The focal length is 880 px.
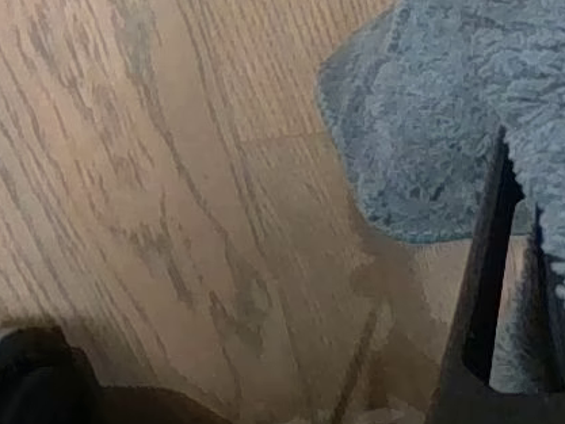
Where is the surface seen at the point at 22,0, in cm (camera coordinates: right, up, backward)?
(-13.4, 11.3, -50.4)

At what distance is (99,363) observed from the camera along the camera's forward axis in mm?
600

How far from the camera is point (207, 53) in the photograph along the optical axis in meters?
0.488

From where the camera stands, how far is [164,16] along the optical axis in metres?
0.486

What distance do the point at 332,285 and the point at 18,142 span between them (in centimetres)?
19.6

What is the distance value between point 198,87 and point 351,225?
0.115 m

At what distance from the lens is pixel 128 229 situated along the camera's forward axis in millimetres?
551

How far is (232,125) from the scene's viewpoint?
0.503m

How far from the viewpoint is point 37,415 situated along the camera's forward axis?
0.548 meters

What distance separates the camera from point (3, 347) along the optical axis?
54.3cm

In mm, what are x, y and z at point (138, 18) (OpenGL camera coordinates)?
(-73, 103, -490)

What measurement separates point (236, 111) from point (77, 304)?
0.557ft

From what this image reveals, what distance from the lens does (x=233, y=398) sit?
0.586 metres

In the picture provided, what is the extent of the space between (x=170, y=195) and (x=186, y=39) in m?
0.095

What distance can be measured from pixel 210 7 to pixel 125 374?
0.821 feet

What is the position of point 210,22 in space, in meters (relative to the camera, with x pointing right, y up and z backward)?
(-0.036, 0.100, -0.480)

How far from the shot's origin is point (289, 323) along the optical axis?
0.551 m
